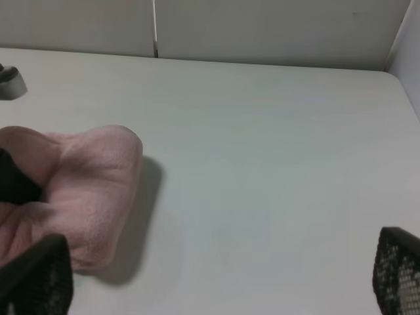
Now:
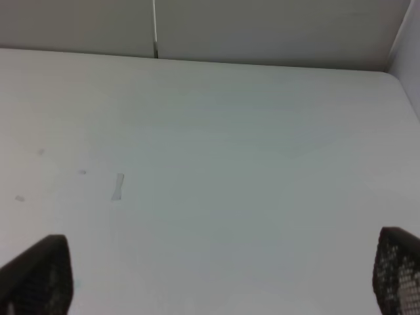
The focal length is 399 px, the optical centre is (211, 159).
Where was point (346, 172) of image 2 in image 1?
[347, 172]
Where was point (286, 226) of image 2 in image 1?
[287, 226]
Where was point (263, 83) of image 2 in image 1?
[263, 82]
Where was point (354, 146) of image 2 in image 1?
[354, 146]
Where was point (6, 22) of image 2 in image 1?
[5, 21]
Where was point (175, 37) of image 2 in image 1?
[175, 37]
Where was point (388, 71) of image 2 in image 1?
[388, 70]
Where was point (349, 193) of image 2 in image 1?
[350, 193]
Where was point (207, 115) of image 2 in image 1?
[207, 114]
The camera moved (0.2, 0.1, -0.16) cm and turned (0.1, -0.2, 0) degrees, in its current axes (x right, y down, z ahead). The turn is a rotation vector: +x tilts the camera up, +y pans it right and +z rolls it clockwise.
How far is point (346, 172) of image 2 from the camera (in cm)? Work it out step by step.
Match in image 1: (347, 172)
Lens distortion: small
Corrected for the turn = (347, 172) rotated by (-0.1, 0.2, 0) degrees = (349, 173)
Disparity in x = 349 - 346 = 3 px, too small to triangulate
Estimated depth: about 52.9 cm
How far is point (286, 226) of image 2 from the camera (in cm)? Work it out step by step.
Match in image 1: (287, 226)
Lens distortion: small
Corrected for the turn = (287, 226) rotated by (-0.1, 0.2, 0) degrees = (288, 227)
Disparity in x = 288 - 286 = 2 px, too small to triangulate
Estimated depth: about 45.9 cm
